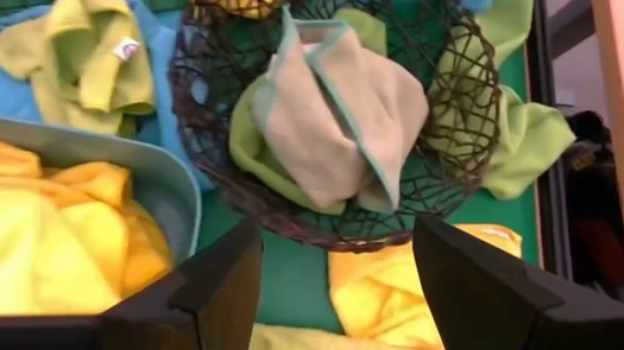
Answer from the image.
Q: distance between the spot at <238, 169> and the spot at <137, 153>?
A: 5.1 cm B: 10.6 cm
B
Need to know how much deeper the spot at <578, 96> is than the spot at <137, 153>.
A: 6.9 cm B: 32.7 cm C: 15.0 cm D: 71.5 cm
D
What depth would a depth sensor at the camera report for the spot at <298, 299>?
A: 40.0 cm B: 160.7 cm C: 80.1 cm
A
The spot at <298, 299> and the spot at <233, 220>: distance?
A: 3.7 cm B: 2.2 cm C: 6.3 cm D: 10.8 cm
D
